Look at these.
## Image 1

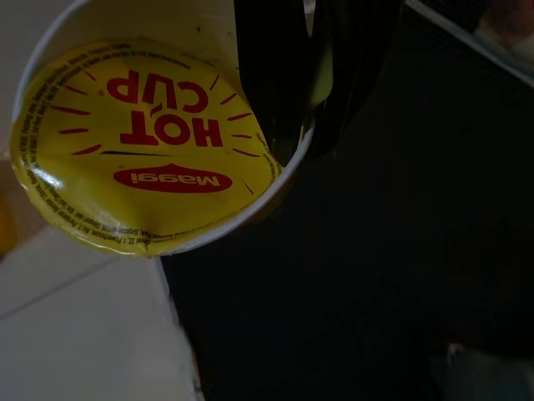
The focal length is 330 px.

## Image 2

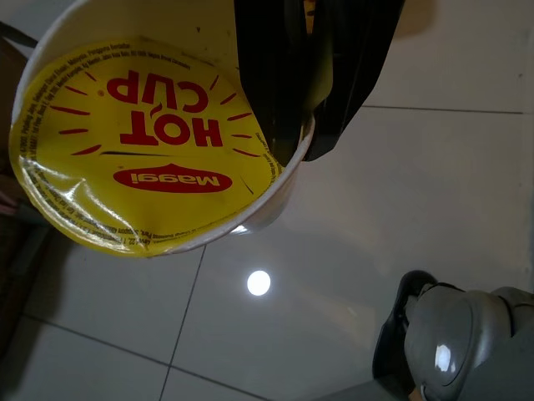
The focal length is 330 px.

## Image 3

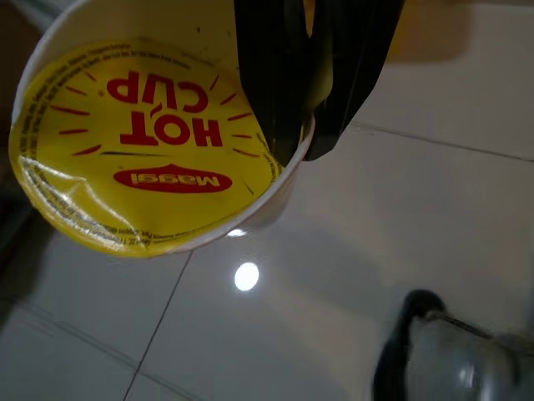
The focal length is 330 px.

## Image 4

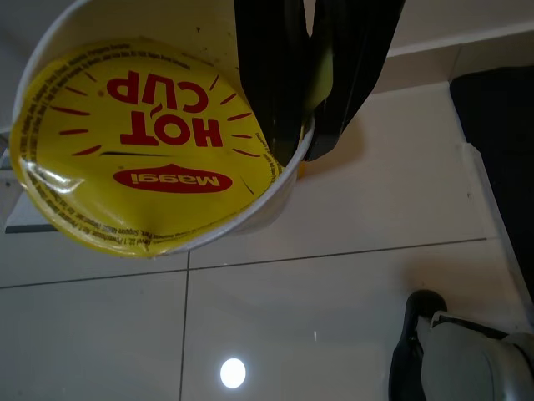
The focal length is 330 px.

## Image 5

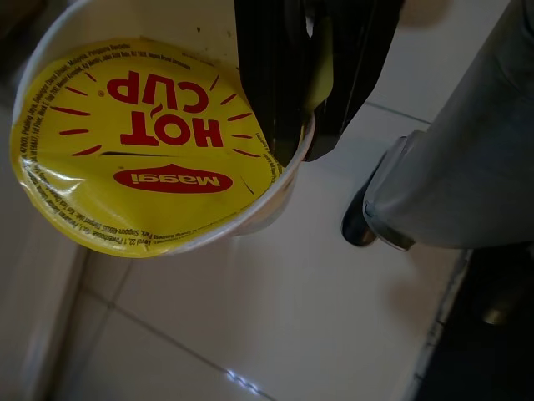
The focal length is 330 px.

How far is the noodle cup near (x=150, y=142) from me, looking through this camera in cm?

The camera is 11.3 centimeters from the noodle cup near (x=150, y=142).

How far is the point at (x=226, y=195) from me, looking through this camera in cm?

The point at (x=226, y=195) sits about 11.0 centimeters away.

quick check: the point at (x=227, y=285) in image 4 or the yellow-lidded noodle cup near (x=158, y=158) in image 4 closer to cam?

The yellow-lidded noodle cup near (x=158, y=158) in image 4, by the look of it.

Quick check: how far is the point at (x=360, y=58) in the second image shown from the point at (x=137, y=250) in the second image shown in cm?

Just about 6.9 centimeters.

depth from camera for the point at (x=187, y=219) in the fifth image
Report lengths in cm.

It's about 9.8 centimeters away.

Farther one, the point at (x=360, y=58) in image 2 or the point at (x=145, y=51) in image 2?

The point at (x=145, y=51) in image 2.

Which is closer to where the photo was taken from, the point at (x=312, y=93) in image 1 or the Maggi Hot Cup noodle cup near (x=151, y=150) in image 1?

The point at (x=312, y=93) in image 1 is in front.

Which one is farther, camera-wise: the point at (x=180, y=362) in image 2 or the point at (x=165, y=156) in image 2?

The point at (x=180, y=362) in image 2 is more distant.

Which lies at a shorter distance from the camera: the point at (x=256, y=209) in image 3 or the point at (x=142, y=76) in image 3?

The point at (x=256, y=209) in image 3.

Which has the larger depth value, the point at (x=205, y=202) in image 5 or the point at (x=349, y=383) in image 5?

The point at (x=349, y=383) in image 5 is more distant.

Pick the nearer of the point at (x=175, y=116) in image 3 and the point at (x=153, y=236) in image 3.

The nearer one is the point at (x=153, y=236) in image 3.

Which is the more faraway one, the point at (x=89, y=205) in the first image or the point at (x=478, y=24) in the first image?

The more distant is the point at (x=478, y=24) in the first image.

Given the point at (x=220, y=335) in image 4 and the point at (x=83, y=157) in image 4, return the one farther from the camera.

I think the point at (x=220, y=335) in image 4.

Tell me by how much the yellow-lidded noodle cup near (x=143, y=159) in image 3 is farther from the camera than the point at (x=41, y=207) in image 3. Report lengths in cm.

About 2.1 centimeters.

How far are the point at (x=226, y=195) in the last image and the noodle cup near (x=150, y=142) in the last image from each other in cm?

About 3.2 centimeters apart.

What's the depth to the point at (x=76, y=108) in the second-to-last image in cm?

10.7 centimeters.

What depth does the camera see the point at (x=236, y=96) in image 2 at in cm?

Maybe 13.6 centimeters.

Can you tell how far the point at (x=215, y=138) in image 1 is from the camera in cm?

Somewhere near 12.1 centimeters.

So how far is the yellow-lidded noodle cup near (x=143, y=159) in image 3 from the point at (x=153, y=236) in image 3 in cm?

Close to 3.2 centimeters.

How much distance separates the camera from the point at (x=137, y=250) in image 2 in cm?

Somewhere near 8.5 centimeters.

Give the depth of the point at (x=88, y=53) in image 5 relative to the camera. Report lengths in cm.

Roughly 10.9 centimeters.

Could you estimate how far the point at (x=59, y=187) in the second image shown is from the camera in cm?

It's about 9.3 centimeters away.

